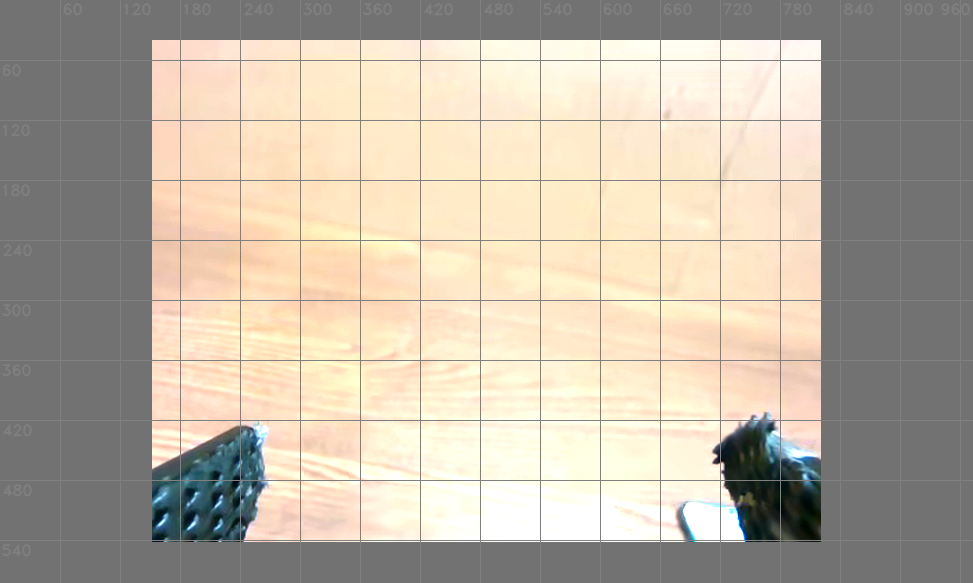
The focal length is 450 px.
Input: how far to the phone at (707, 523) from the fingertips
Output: 0.287m
